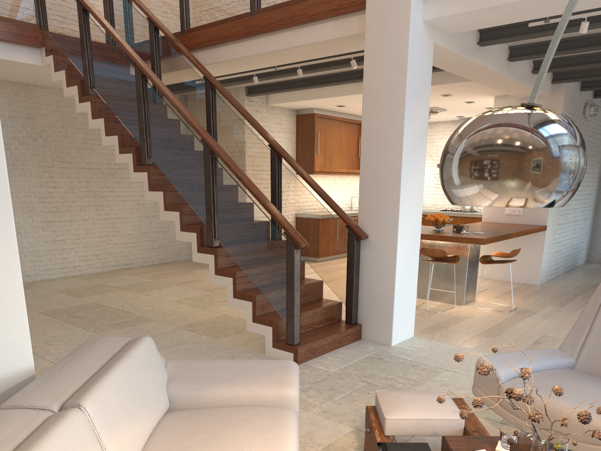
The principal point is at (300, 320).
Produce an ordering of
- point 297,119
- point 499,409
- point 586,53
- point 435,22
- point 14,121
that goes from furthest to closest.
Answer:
point 297,119 → point 14,121 → point 586,53 → point 435,22 → point 499,409

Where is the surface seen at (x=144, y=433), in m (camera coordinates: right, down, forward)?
(-0.69, 0.50, 2.27)

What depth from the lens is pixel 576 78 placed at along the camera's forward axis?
706 centimetres

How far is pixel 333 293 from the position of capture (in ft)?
23.8

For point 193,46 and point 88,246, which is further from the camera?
point 88,246

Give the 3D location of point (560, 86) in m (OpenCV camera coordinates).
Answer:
(3.68, -3.32, 7.24)

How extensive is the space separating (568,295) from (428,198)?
5.14 m

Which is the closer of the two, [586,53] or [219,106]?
[219,106]

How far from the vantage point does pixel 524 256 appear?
8.00 metres

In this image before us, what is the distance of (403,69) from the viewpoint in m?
4.34

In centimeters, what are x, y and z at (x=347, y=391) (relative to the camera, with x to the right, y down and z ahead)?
(35, 54, 389)

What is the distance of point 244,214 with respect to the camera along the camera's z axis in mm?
4559

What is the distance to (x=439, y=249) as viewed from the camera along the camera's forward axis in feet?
20.0

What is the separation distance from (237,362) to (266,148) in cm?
319

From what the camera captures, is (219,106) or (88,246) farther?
(88,246)

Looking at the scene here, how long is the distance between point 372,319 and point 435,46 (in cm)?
258

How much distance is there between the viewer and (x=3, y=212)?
7.00 feet

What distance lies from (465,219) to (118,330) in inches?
308

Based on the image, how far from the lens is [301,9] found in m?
5.05

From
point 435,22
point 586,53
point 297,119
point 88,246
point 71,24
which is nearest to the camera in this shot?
point 435,22

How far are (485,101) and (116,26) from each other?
5.71 m

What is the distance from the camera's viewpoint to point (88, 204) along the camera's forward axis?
8406 mm

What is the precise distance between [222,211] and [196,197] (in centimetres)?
39
